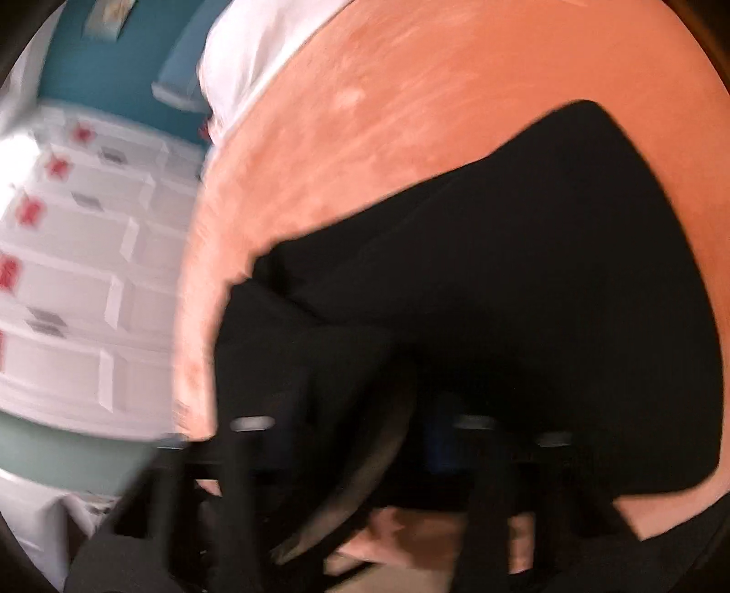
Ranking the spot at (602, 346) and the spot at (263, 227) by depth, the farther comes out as the spot at (263, 227).
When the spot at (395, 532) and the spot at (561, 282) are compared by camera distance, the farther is the spot at (395, 532).
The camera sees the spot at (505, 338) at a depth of 4.6 inches.
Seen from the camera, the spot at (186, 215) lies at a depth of 60.5 inches.
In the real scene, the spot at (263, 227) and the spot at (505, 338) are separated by 14.5 inches, point to point.
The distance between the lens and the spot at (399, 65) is 9.7 inches.
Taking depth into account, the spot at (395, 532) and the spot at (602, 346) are 6.8 inches apart.
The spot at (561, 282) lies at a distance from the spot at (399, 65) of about 12.0 inches.
